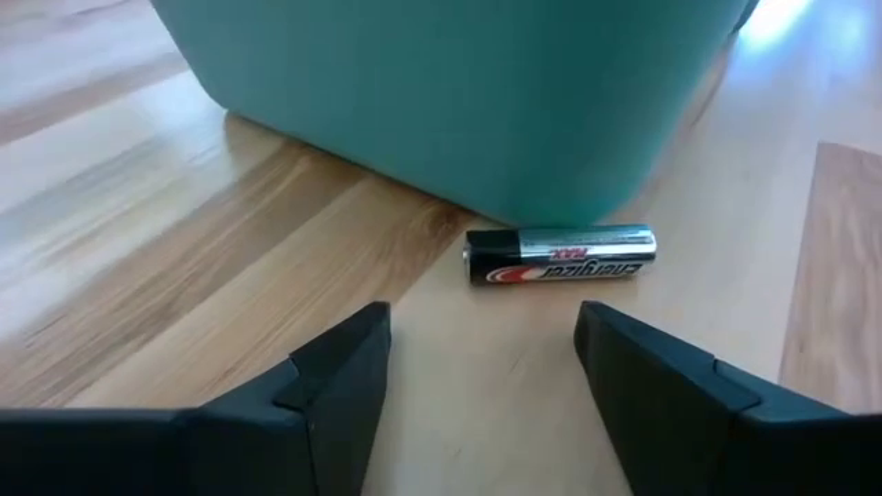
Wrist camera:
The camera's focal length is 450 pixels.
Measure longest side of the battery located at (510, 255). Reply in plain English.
Around 52 mm, longest side.
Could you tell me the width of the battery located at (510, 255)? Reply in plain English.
That'd be about 14 mm.
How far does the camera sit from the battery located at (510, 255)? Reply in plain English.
121 mm or so.
